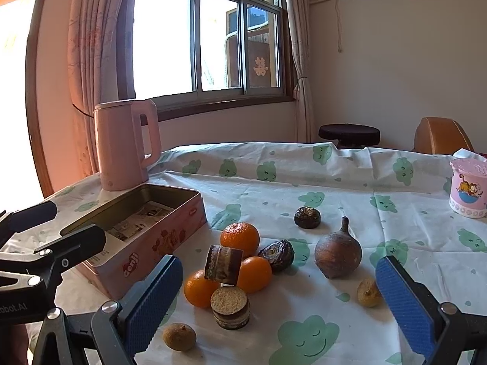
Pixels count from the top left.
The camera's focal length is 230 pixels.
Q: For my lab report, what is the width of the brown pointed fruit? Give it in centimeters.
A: 4.7
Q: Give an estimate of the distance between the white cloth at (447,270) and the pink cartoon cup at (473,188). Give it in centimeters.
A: 17.4
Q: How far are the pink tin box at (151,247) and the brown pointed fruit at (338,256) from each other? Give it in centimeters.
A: 20.9
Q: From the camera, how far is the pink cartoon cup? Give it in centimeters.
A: 28.6
